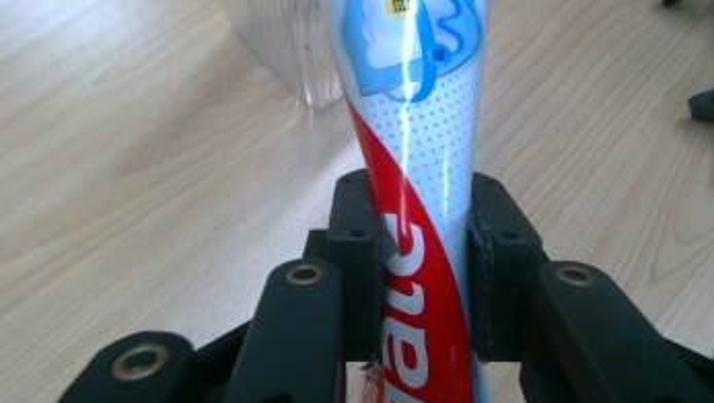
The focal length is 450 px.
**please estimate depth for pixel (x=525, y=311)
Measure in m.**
0.080m

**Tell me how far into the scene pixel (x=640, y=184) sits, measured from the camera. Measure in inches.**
9.3in

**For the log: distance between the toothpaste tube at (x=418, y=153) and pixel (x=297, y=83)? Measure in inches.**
6.7in

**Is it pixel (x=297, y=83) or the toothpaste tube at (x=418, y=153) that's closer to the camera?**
the toothpaste tube at (x=418, y=153)

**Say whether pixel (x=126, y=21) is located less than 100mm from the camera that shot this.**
nope

